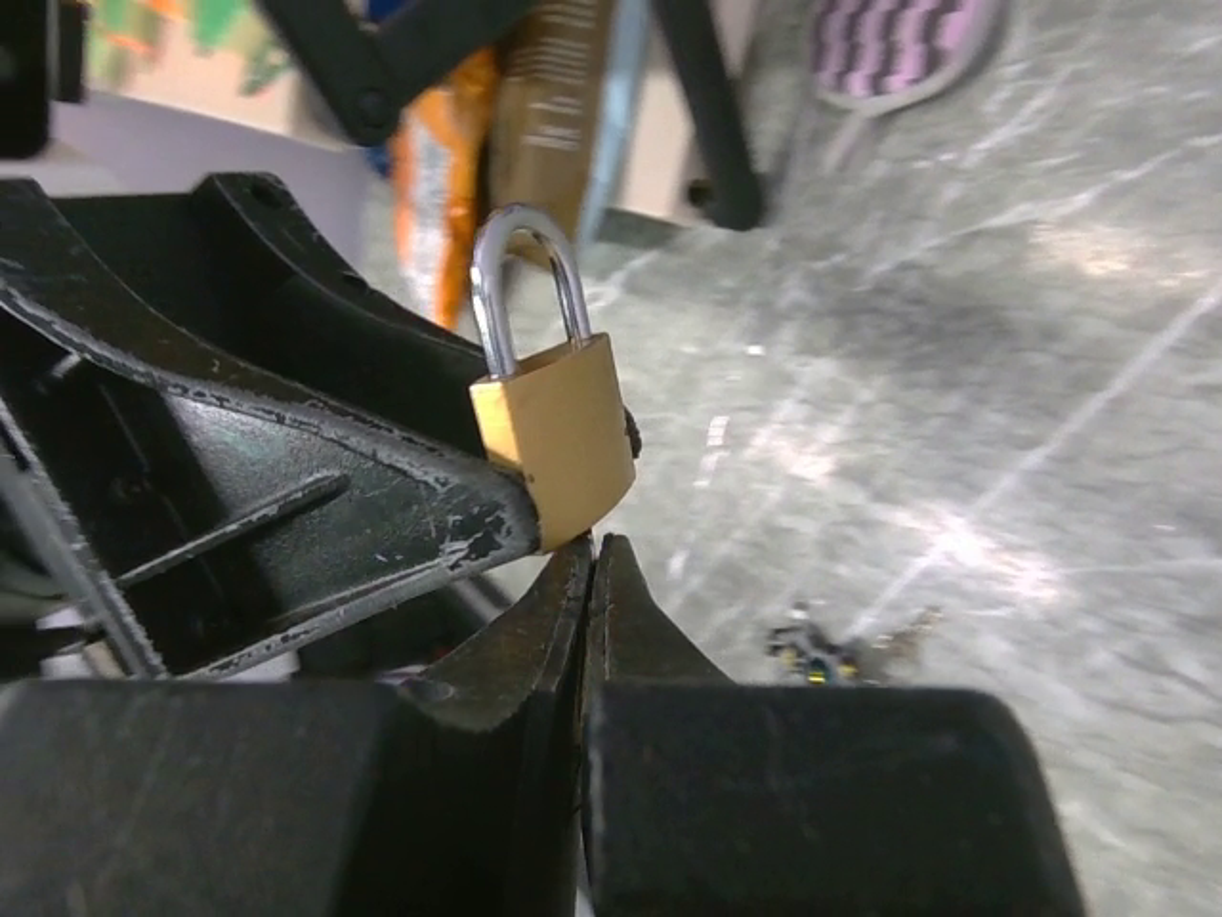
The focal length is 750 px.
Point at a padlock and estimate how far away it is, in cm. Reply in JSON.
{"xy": [564, 436], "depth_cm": 13.0}
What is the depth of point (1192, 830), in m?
0.274
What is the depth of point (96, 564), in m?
0.135
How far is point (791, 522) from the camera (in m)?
0.397
